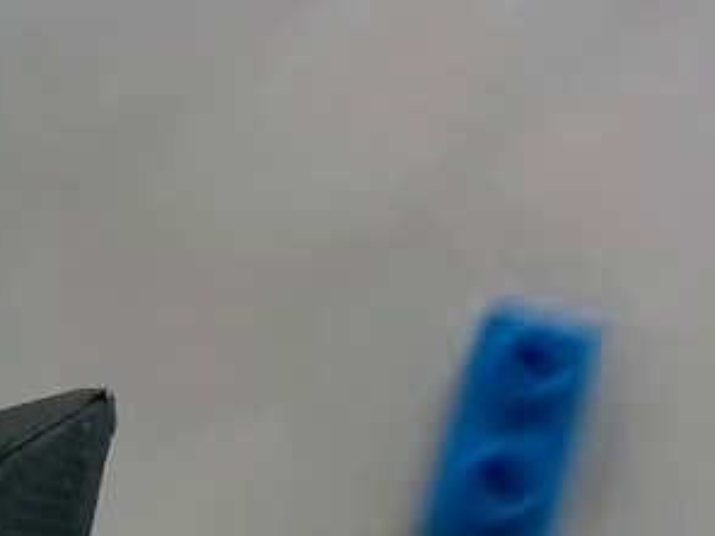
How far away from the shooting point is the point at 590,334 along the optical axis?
12.5 cm

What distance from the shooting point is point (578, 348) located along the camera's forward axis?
124 mm

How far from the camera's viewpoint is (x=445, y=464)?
0.12 metres

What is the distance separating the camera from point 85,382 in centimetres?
12.7

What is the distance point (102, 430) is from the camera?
9.7 cm

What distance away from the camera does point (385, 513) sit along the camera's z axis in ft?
0.40
